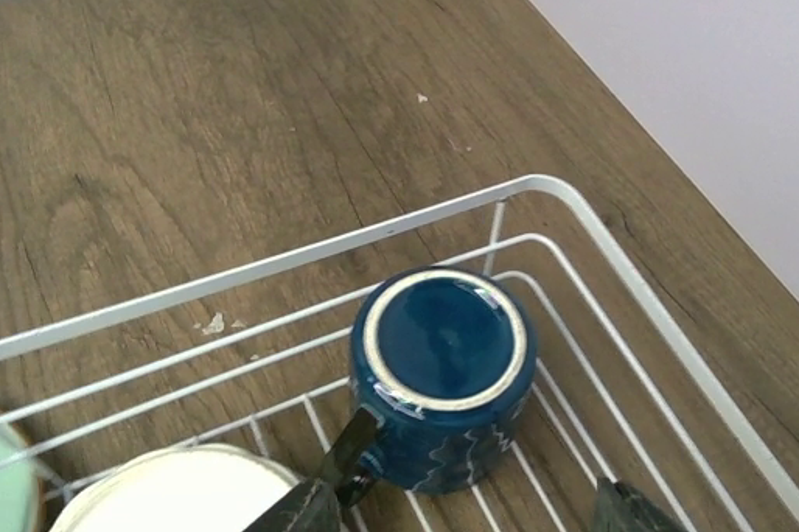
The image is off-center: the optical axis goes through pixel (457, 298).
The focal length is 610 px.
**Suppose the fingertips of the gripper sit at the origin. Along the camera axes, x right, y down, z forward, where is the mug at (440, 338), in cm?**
-0.9, -1.7, 17.1

